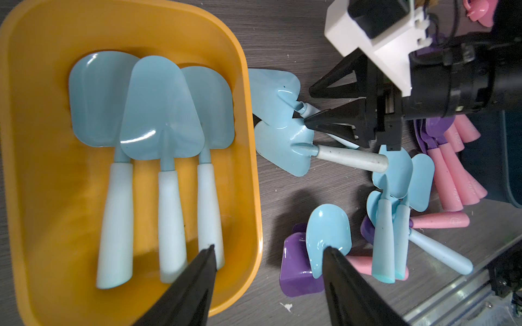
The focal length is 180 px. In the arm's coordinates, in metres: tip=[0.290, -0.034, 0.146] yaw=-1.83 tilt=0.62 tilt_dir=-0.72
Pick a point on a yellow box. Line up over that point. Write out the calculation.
Yellow box: pixel (55, 171)
Spot straight below the gripper: (234, 212)
Offset right in the picture: about -0.142 m
Offset up in the picture: about 0.044 m
Picture right, in the arm's axes = (cos(yaw), sin(yaw)) = (cos(-1.83), sin(-1.83)) = (-0.256, -0.967)
Picture up, in the arm's axes = (-sin(yaw), cos(yaw)) = (0.967, -0.256)
Move = offset right * picture right + offset up * picture up = -0.142 * (-0.256, -0.967) + 0.044 * (0.967, -0.256) = (0.079, 0.126) m
New position = tip + move = (0.290, -0.034) + (0.079, 0.126) = (0.369, 0.092) m
Distance to move = sqrt(0.079^2 + 0.126^2) = 0.149 m
Lined up already (within 0.02 m)? 0.149 >= 0.02, so no
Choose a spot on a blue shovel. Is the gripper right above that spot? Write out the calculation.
Blue shovel: pixel (162, 132)
Spot straight below the gripper: (234, 212)
Offset right in the picture: about -0.071 m
Offset up in the picture: about 0.077 m
Picture right, in the arm's axes = (cos(yaw), sin(yaw)) = (cos(-1.83), sin(-1.83)) = (-0.256, -0.967)
Picture up, in the arm's axes = (-sin(yaw), cos(yaw)) = (0.967, -0.256)
Move = offset right * picture right + offset up * picture up = -0.071 * (-0.256, -0.967) + 0.077 * (0.967, -0.256) = (0.093, 0.049) m
New position = tip + move = (0.290, -0.034) + (0.093, 0.049) = (0.383, 0.015) m
Distance to move = sqrt(0.093^2 + 0.049^2) = 0.105 m
Lined up (within 0.02 m)? 0.105 >= 0.02, so no
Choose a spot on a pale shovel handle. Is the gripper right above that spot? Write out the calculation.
Pale shovel handle: pixel (372, 162)
Spot straight below the gripper: (234, 212)
Offset right in the picture: about 0.183 m
Offset up in the picture: about 0.055 m
Picture right, in the arm's axes = (cos(yaw), sin(yaw)) = (cos(-1.83), sin(-1.83)) = (-0.256, -0.967)
Picture up, in the arm's axes = (-sin(yaw), cos(yaw)) = (0.967, -0.256)
Move = offset right * picture right + offset up * picture up = 0.183 * (-0.256, -0.967) + 0.055 * (0.967, -0.256) = (0.006, -0.191) m
New position = tip + move = (0.290, -0.034) + (0.006, -0.191) = (0.296, -0.225) m
Distance to move = sqrt(0.006^2 + (-0.191)^2) = 0.191 m
Lined up (within 0.02 m)? 0.191 >= 0.02, so no
